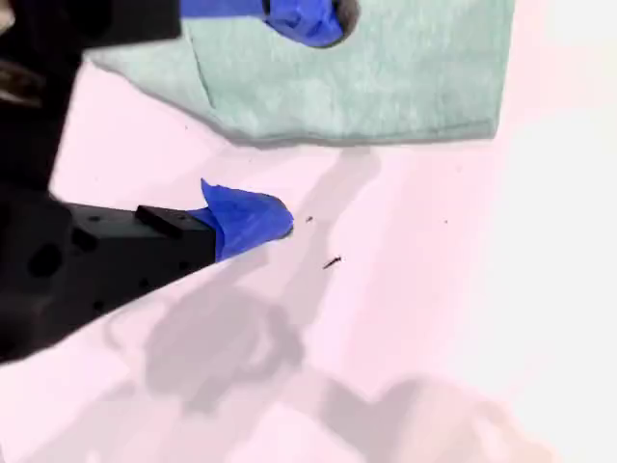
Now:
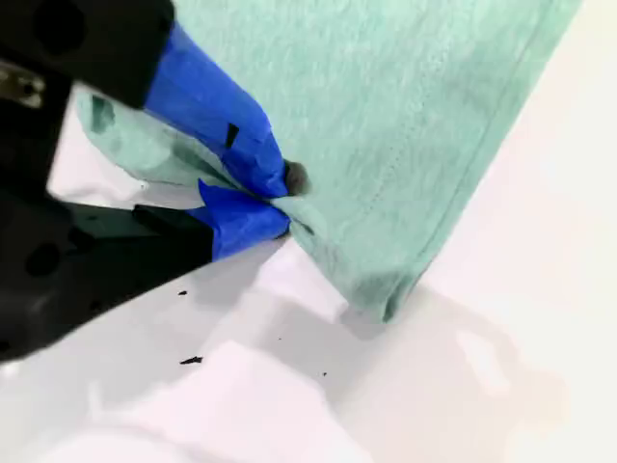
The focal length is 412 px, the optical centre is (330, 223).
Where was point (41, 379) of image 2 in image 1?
[148, 390]
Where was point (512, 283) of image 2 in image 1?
[535, 147]
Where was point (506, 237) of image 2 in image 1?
[516, 117]
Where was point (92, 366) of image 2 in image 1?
[197, 355]
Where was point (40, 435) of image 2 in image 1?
[158, 447]
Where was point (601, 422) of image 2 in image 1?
out of view
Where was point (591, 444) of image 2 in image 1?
out of view
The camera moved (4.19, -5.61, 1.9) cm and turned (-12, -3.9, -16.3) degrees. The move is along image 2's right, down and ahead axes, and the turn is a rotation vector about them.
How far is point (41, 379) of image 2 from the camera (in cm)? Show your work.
Same point in image 1: (148, 390)
Lens distortion: too large to triangulate
Depth ~ 17.9 cm
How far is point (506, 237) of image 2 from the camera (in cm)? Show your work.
Same point in image 1: (516, 117)
Lens distortion: too large to triangulate
Depth ~ 12.2 cm
